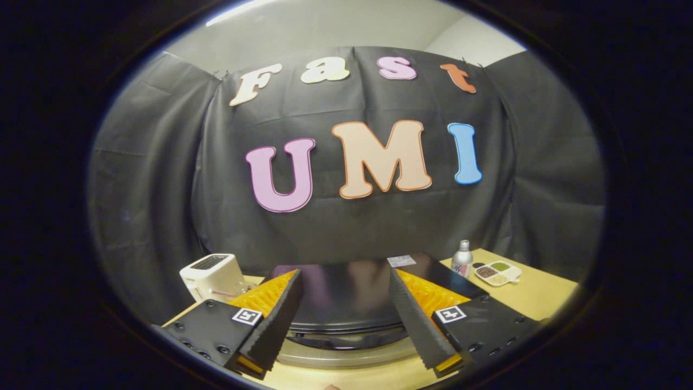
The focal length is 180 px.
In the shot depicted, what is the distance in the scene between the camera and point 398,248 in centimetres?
64.4

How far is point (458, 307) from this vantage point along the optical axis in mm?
62

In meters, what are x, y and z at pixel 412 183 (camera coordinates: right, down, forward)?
(0.231, -0.078, 0.631)

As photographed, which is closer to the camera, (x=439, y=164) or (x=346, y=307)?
(x=346, y=307)

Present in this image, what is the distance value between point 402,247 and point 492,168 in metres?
0.621

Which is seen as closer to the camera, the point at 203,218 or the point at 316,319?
the point at 316,319

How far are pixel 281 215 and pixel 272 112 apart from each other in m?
0.503

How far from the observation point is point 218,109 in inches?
23.85

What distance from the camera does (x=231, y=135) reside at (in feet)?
2.020

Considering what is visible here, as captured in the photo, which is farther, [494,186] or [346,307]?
[494,186]

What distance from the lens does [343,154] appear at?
61.9 centimetres

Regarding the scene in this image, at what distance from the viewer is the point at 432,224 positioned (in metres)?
0.644

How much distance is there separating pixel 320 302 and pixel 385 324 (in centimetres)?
9.7

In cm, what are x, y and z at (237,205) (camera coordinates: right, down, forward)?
(-46.5, 1.3, 62.6)

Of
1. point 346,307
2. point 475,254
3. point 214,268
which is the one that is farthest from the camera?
point 475,254

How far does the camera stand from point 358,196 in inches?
24.78

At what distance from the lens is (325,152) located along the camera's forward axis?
2.026 feet

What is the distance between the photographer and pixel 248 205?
24.71 inches

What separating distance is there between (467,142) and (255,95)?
40.51 inches

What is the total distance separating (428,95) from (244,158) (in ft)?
2.870

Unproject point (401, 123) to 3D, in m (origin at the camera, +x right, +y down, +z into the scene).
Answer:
(0.201, -0.354, 0.614)

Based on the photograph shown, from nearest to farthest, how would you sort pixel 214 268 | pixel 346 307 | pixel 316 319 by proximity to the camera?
pixel 316 319 < pixel 346 307 < pixel 214 268

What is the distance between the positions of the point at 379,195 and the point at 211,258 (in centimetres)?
63.9
